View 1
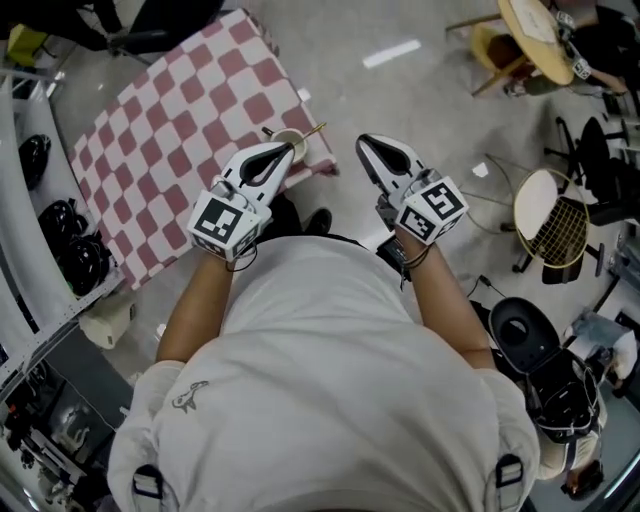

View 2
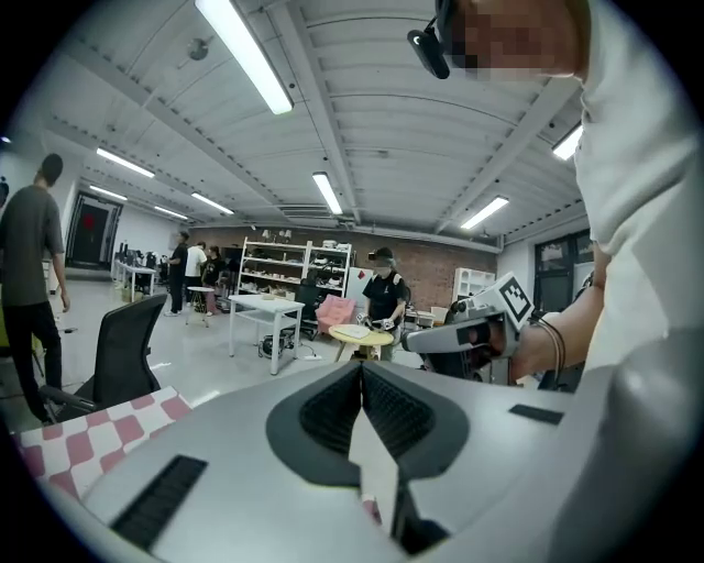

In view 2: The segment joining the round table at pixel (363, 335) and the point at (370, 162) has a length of 8 feet.
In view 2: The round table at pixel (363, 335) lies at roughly 4 feet from the camera.
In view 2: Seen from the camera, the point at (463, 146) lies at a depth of 5 feet.
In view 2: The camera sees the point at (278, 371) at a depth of 6 feet.
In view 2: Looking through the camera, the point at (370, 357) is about 5 feet away.
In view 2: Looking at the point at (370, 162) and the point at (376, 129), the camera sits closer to the point at (376, 129).
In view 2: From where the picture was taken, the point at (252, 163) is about 7 feet away.
